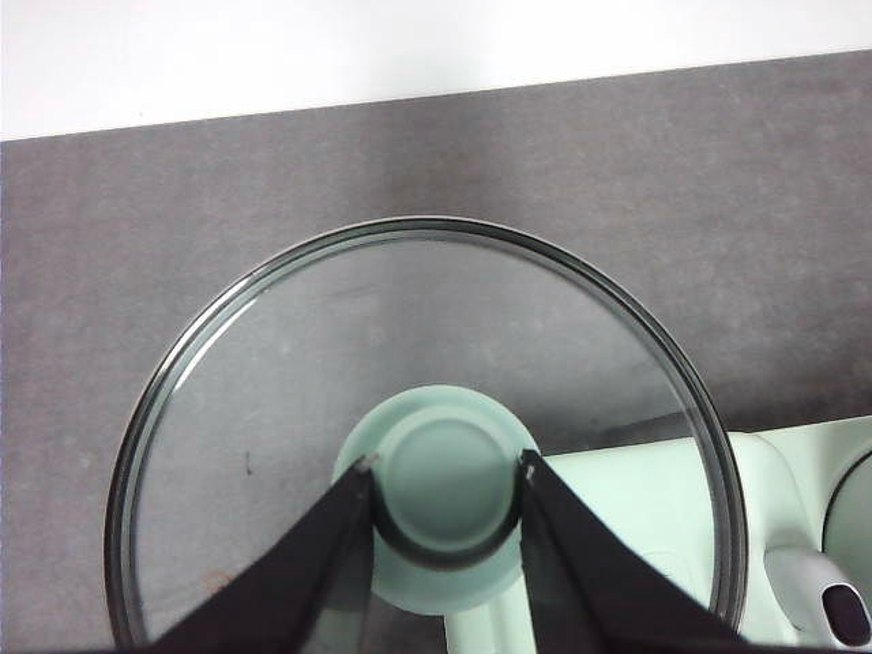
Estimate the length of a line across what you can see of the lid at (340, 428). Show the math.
Actual span ≈ 15.7 cm
Edges: (126, 436), (715, 415)
Apparent span = √((715 − 126)² + (436 − 415)²) = 589 px
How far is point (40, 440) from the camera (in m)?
0.41
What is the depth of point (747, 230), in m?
0.47
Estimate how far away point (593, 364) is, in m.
0.42
